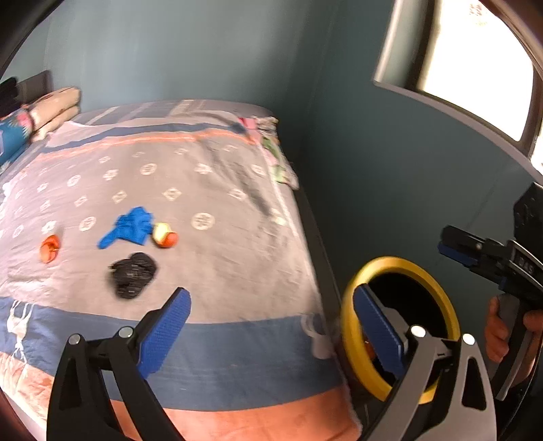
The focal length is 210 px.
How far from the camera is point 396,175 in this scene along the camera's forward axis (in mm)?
606

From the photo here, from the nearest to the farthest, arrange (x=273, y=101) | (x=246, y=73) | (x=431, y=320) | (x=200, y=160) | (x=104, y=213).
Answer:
(x=431, y=320), (x=104, y=213), (x=200, y=160), (x=246, y=73), (x=273, y=101)

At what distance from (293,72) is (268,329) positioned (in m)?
1.668

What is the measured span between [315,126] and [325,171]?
428 mm

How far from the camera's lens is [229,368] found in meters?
0.228

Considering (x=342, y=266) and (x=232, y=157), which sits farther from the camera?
(x=342, y=266)

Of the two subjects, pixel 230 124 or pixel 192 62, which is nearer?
pixel 230 124

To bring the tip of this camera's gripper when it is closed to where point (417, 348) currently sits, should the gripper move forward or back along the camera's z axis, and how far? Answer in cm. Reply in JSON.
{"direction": "back", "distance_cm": 7.7}

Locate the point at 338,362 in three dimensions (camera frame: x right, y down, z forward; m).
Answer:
(0.102, 0.202, 0.260)

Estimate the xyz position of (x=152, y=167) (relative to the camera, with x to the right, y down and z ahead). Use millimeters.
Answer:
(-334, -176, 497)

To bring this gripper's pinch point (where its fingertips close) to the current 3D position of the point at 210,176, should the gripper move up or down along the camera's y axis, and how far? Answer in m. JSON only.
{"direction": "up", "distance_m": 0.175}

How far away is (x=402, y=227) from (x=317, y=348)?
50.3cm

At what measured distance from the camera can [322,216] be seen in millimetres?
1174

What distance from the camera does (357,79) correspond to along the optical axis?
79.5cm

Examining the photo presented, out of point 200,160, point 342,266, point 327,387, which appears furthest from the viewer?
point 342,266

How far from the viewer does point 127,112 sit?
1.006 meters

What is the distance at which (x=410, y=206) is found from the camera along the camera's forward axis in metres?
0.546

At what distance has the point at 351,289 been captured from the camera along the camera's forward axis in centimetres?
28.5

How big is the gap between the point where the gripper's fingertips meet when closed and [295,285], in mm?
228

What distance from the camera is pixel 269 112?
1.371 meters

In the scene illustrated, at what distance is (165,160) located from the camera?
52.9 cm

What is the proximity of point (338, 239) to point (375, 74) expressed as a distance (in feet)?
2.691

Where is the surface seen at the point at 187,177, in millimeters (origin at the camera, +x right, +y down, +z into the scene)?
(-218, -137, 502)

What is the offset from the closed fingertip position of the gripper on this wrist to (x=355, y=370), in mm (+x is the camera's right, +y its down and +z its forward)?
(105, 141, 71)

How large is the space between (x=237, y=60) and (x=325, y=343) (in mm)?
1706

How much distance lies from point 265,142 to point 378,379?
0.794m
